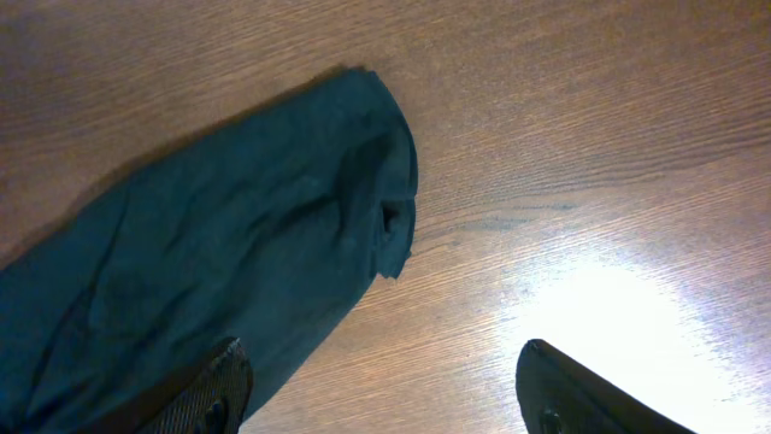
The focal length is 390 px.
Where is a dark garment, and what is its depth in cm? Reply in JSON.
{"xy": [236, 245], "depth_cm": 31.3}
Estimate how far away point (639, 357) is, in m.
0.323
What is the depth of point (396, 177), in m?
0.300
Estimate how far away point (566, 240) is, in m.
0.313
